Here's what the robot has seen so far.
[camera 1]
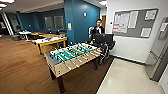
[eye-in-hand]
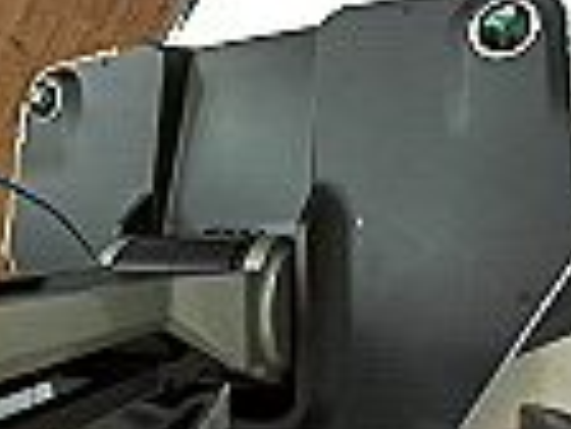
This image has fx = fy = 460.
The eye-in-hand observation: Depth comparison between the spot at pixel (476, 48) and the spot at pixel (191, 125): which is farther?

spot at pixel (191, 125)

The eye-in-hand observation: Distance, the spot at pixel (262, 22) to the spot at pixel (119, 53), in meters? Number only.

0.278

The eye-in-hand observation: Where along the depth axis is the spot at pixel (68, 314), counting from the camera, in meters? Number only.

0.225

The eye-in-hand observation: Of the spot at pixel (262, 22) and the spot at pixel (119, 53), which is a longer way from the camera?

spot at pixel (262, 22)

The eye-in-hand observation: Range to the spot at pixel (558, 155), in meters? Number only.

0.369

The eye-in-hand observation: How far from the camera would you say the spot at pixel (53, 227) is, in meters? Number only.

0.556

